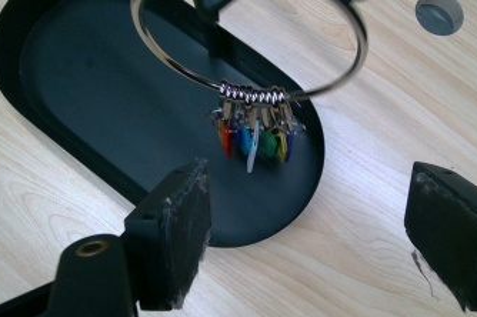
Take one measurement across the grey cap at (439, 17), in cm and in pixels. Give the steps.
True span ~ 4.9 cm
Endpoints: (416, 17), (463, 17)
Apparent span = 463 - 416 = 47 px
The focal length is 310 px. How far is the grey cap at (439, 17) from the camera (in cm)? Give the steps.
Depth = focal length * true span / apparent span = 310 * 4.9 / 47 = 32.3 cm
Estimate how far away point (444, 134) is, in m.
0.287
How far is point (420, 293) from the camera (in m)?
0.259
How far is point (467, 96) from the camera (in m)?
0.296
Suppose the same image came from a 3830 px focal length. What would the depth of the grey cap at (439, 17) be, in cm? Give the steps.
Depth = focal length * true span / apparent span = 3830 * 4.9 / 47 = 399.3 cm
